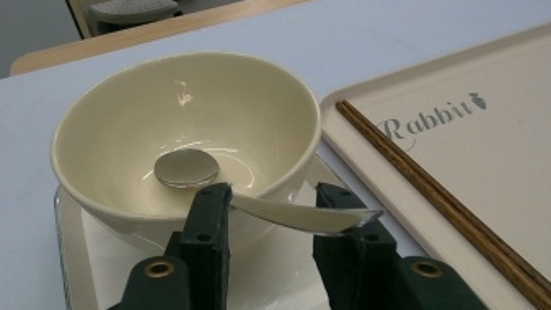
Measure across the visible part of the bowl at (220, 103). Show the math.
Actual size ~ 11.6 cm
Edges: (63, 186), (313, 98)
Size in pixels = sqrt((313 - 63)**2 + (186 - 98)**2) = 265 px
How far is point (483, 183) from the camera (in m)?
0.208
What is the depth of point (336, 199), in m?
0.096
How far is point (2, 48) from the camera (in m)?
1.172
